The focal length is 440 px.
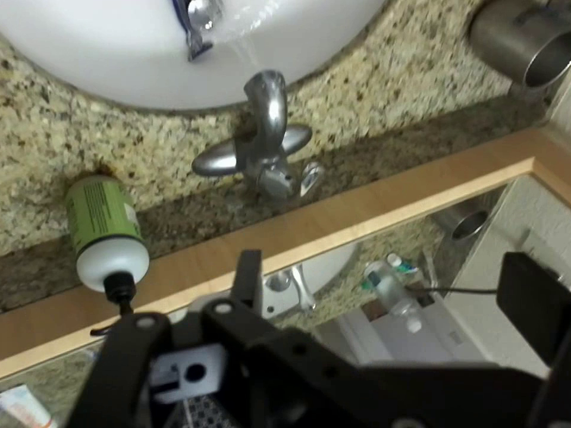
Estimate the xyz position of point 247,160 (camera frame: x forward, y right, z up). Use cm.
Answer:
(53.4, -4.6, 6.6)

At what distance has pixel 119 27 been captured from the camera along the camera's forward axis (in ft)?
1.29

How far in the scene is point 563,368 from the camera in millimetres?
84

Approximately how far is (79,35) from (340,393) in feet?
1.33

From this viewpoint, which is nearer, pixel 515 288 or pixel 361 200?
pixel 515 288

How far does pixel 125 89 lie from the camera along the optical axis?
43.6 cm

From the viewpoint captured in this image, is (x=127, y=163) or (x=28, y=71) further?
(x=127, y=163)

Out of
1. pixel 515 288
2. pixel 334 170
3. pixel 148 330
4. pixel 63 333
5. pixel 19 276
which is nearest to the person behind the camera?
pixel 148 330

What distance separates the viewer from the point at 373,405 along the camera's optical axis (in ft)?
0.24

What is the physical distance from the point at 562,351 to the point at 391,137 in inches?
23.03

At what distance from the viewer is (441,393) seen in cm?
8.6

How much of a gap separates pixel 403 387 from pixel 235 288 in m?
0.06

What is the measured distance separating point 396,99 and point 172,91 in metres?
0.31

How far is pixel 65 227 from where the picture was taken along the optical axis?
0.52 meters

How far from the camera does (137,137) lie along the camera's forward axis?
0.47 metres

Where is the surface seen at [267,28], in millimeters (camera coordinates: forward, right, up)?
(464, -18, 196)

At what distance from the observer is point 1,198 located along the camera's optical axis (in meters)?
0.46

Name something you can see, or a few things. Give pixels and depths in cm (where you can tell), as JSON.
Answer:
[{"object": "drain", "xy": [204, 15]}, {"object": "sink", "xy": [112, 47], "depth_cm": 40.4}, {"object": "mirror", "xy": [466, 268]}]
